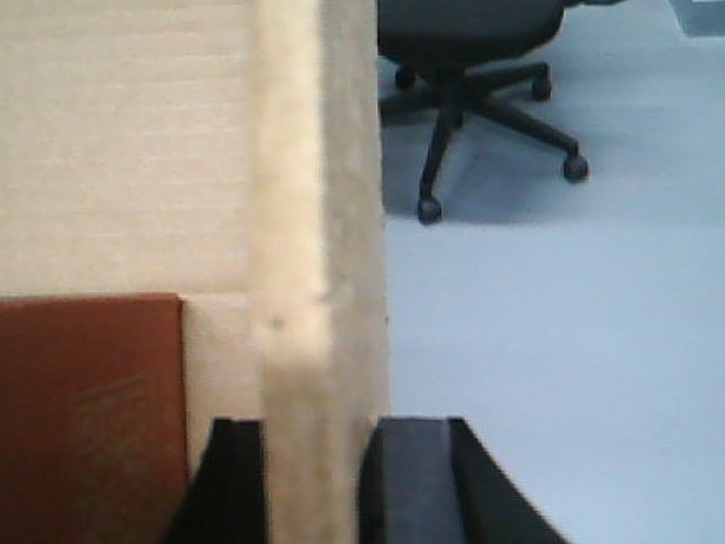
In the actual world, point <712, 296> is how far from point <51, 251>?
139.0 cm
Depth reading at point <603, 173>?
165.2 cm
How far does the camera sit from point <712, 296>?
147.2 cm
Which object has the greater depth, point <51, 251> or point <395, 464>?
point <51, 251>
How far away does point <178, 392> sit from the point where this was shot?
27.8 cm
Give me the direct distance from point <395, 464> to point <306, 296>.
2.8 cm
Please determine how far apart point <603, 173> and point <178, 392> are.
149.4 cm
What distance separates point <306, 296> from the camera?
7.7 cm
